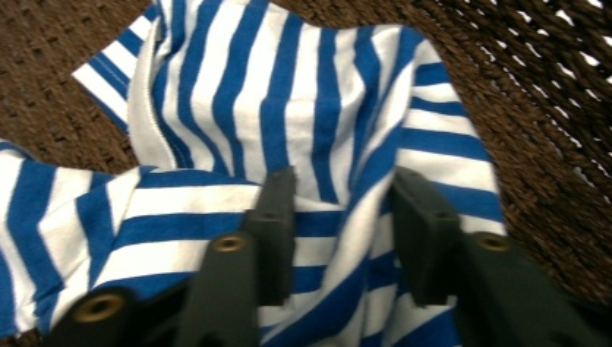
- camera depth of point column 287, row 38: 144 mm
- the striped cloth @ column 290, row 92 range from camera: 129 mm
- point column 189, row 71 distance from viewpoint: 136 mm
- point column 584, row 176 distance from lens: 136 mm
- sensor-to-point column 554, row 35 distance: 116 mm
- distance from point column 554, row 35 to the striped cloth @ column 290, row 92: 100 mm
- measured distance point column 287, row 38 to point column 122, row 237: 105 mm
